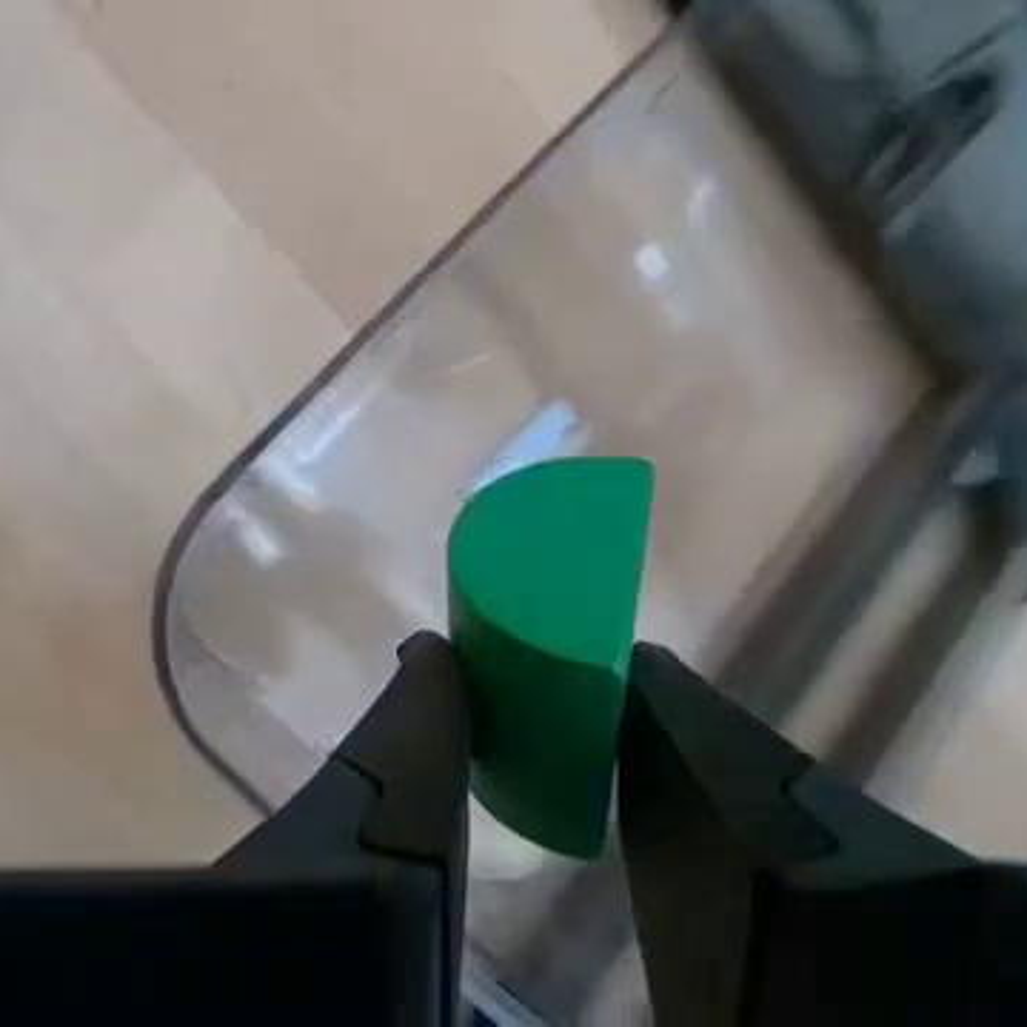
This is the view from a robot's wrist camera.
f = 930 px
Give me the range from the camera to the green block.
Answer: Around 0.110 m.
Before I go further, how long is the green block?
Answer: Around 0.045 m.
